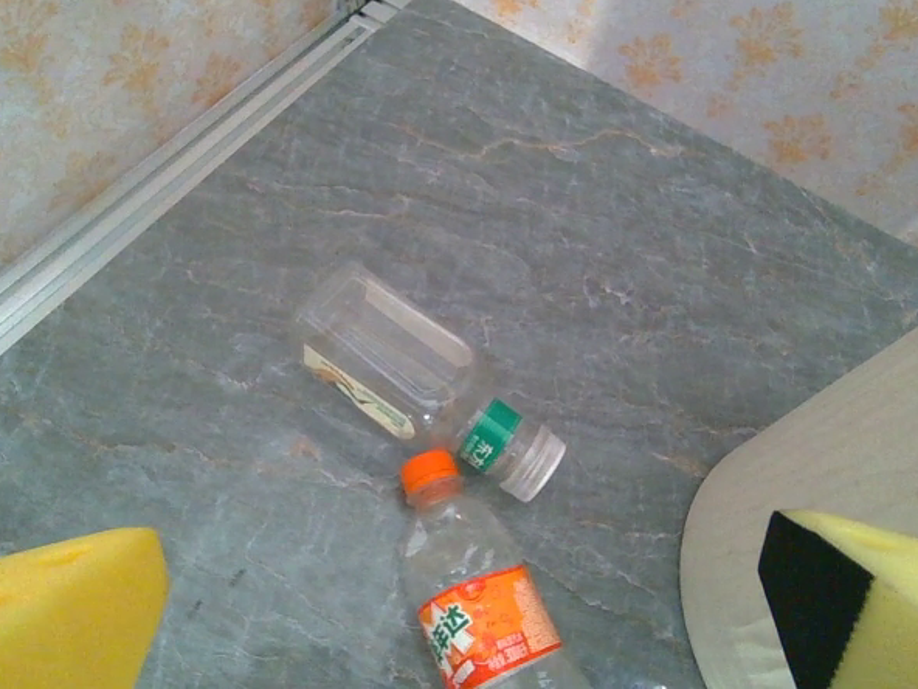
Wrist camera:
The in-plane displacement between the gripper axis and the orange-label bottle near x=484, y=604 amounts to 1 cm right and 16 cm down.
